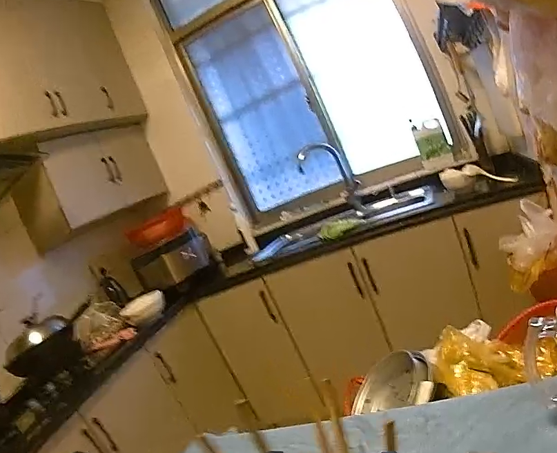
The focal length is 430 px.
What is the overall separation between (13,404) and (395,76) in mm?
2114

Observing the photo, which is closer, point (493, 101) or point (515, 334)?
point (515, 334)

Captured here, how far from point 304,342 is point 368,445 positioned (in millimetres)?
1180

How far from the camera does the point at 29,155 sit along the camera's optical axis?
1.358 meters

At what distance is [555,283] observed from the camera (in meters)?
1.031

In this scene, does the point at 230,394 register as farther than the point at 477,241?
Yes

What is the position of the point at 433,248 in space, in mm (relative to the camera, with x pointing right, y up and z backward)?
(515, -60, -1367)

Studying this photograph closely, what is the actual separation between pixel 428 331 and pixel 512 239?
0.510m

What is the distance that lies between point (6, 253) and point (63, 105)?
0.680m

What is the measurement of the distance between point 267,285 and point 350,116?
0.951 m

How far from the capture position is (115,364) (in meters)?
1.287

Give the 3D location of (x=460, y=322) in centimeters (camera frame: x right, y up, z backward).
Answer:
(65.0, -32.2, -139.8)

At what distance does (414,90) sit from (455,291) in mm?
1020

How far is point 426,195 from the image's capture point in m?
1.570

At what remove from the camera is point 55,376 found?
4.296ft

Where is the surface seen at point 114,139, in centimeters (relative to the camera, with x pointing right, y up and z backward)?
(-82.9, 48.7, -204.2)

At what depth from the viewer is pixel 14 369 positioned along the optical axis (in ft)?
4.081

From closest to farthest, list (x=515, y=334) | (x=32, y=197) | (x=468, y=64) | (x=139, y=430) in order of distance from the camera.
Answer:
(x=515, y=334), (x=139, y=430), (x=468, y=64), (x=32, y=197)

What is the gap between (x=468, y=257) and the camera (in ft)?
4.362

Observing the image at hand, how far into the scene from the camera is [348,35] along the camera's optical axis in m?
1.934

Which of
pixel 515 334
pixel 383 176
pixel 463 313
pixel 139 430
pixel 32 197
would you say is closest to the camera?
pixel 515 334

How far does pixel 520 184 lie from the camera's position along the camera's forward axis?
121.3cm

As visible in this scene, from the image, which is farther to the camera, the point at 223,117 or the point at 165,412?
the point at 223,117
